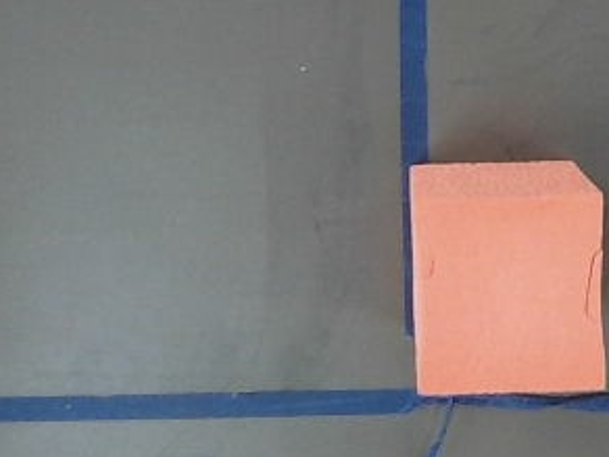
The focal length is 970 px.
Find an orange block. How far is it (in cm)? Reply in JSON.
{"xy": [505, 232], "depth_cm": 29.8}
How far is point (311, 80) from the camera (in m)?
0.35
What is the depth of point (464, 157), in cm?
35.4
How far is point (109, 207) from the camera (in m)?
0.35
